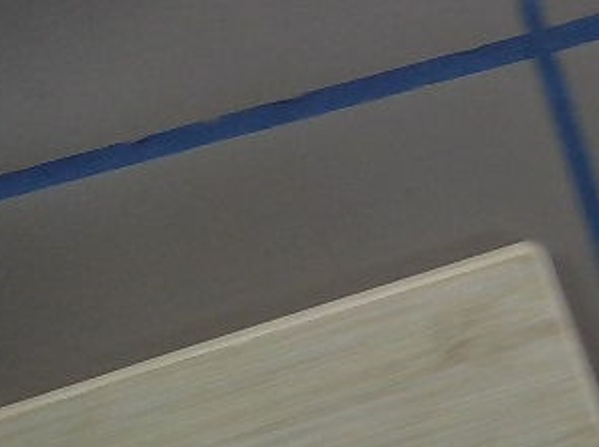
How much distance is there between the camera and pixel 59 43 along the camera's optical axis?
0.367 metres

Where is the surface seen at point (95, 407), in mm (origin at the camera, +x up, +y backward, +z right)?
(-69, -362, -76)

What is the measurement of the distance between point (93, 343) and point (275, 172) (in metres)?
0.098

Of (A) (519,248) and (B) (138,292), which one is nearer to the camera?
(A) (519,248)

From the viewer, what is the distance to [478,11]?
35.6 cm

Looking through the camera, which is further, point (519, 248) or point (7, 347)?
point (7, 347)

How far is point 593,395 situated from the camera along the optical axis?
35.2 centimetres

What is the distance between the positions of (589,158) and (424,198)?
0.216 ft

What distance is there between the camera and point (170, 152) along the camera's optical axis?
1.208 ft

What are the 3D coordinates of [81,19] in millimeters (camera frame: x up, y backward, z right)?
(80, -366, -85)

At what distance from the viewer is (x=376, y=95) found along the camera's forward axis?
0.362 metres

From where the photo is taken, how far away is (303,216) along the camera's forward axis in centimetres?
36.7

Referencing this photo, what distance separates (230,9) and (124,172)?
3.00 inches

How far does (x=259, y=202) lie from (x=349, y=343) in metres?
0.065

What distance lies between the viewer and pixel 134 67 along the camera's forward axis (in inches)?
14.41

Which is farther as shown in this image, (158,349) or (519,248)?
(158,349)

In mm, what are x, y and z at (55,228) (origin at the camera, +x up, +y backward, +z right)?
(-2, -373, -95)

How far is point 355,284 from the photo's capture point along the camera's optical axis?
368 mm

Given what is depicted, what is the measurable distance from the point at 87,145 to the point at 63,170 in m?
0.013

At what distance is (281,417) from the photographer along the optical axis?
0.358 metres

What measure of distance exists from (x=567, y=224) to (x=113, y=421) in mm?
189
